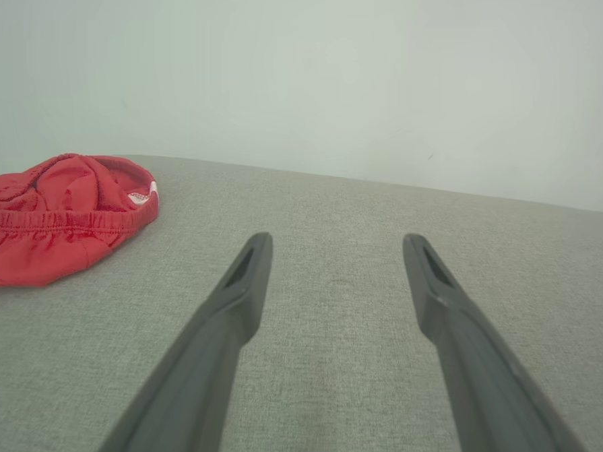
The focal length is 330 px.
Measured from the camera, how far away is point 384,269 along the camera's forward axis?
277mm

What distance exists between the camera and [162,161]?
1.556 ft

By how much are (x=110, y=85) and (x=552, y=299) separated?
0.715 metres

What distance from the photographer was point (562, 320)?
0.244 m

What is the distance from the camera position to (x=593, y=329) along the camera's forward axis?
0.784 ft

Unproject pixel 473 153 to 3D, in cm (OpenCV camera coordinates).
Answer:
(34.4, -14.4, 62.4)

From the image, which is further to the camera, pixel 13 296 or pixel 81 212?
pixel 81 212

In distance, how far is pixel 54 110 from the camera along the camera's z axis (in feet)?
2.018

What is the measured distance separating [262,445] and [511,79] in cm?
67.5

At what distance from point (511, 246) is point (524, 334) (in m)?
0.128

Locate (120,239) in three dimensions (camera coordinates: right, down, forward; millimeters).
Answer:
(-148, 11, 276)

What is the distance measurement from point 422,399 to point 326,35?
1.805 feet

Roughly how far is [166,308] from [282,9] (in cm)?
50.6

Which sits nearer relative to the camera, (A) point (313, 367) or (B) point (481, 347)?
(B) point (481, 347)

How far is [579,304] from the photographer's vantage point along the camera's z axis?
0.263 meters

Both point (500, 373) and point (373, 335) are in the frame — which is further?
point (373, 335)

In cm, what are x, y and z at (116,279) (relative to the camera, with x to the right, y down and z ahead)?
(-13.8, 4.1, 25.2)

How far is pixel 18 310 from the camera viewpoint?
0.226 meters

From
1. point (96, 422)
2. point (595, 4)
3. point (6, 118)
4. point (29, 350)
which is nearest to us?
point (96, 422)

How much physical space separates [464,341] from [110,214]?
0.920ft

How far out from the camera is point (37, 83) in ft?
1.949

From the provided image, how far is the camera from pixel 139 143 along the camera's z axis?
639 mm

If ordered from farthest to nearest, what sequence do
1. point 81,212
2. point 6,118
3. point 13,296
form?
point 6,118 → point 81,212 → point 13,296
